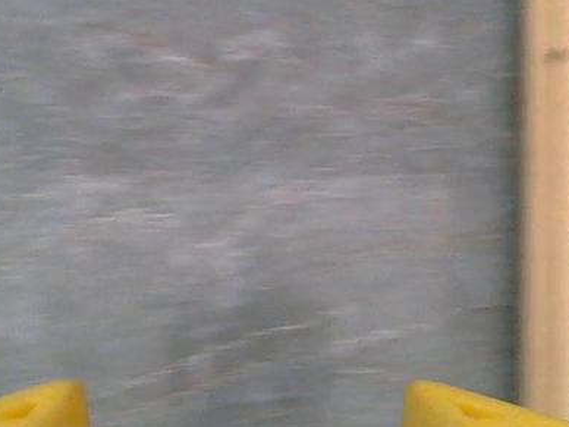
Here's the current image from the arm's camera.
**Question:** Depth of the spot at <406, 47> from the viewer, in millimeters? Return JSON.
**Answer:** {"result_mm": 233}

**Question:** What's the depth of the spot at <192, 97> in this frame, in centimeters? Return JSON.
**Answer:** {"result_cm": 22.7}

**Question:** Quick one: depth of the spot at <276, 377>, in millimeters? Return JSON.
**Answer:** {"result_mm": 217}

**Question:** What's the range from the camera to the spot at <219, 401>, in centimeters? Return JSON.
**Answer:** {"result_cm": 21.5}

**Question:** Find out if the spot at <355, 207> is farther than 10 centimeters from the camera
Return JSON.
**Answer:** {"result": true}

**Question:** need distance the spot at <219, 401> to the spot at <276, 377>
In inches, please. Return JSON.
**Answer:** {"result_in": 0.9}

